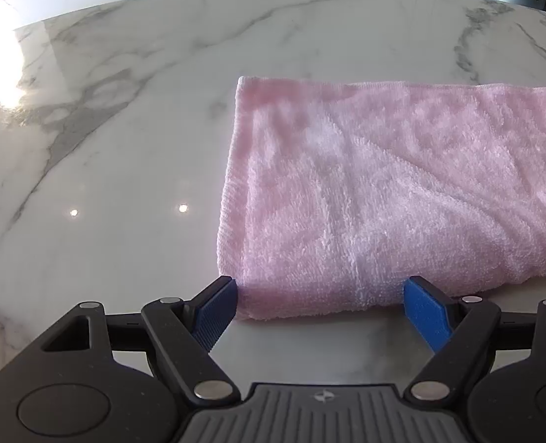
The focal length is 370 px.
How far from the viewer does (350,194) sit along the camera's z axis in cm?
20.7

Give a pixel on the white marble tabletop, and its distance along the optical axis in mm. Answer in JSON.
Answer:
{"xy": [127, 142], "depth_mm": 274}

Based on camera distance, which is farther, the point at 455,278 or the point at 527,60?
the point at 527,60

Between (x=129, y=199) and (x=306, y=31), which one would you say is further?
(x=306, y=31)

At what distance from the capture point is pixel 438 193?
0.663 ft

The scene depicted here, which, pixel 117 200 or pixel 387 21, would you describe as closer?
pixel 117 200

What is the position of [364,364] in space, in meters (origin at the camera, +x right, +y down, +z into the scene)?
(0.045, 0.074, 0.175)

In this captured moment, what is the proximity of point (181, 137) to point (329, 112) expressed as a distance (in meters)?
0.113

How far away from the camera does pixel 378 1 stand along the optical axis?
403 mm

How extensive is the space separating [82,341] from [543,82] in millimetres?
452

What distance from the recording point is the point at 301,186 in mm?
213

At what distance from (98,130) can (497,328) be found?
31.1 centimetres

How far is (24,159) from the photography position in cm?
27.5

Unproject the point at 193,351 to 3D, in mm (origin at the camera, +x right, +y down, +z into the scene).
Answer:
(-19, 30, 80)

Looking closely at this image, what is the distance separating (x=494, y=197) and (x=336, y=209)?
4.02 inches

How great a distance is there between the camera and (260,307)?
17.4 centimetres

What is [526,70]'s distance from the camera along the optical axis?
0.320 meters

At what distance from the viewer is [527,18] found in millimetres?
402
